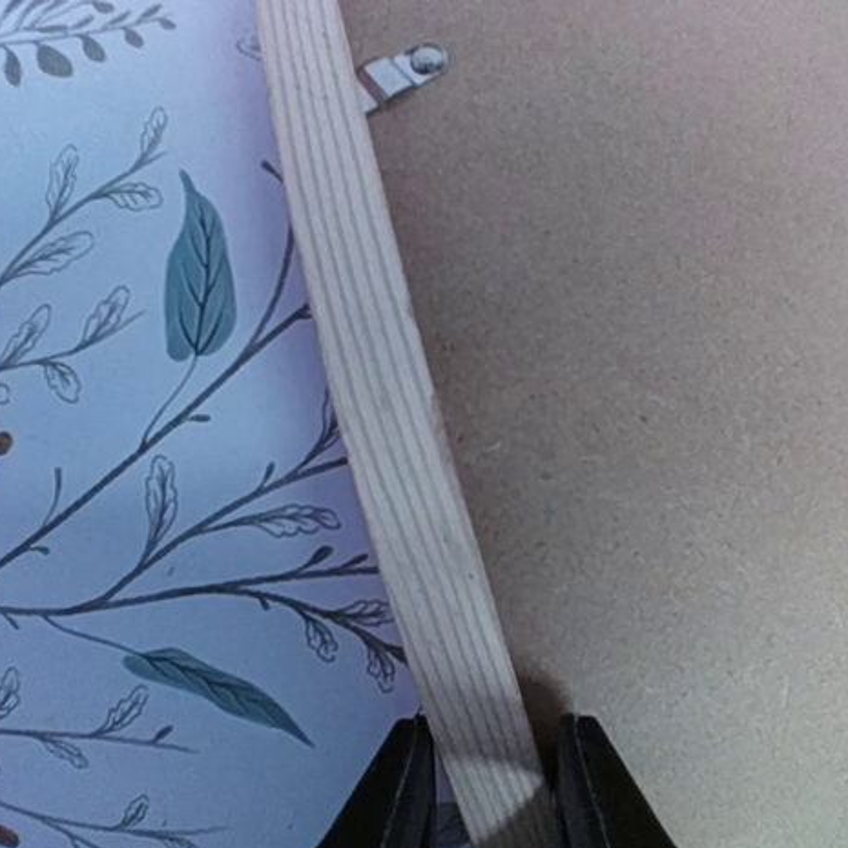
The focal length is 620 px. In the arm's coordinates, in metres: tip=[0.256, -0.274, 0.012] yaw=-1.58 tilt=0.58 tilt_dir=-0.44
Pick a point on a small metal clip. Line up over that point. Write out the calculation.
Small metal clip: at (383, 77)
Spot straight below the gripper: (496, 743)
Error right in the image ~ -0.020 m
Error up in the image ~ 0.117 m
Image right, in the arm's axes = (cos(yaw), sin(yaw)) = (cos(-1.58), sin(-1.58)) = (-0.009, -1.000)
Image up, in the arm's axes = (-sin(yaw), cos(yaw)) = (1.000, -0.009)
Move = error right * image right + error up * image up = -0.020 * (-0.009, -1.000) + 0.117 * (1.000, -0.009) = (0.117, 0.019) m
New position = tip + move = (0.256, -0.274) + (0.117, 0.019) = (0.373, -0.255) m
Length of the move = sqrt(0.117**2 + 0.019**2) = 0.119 m
Lined up already (within 0.02 m)? 0.119 >= 0.02, so no
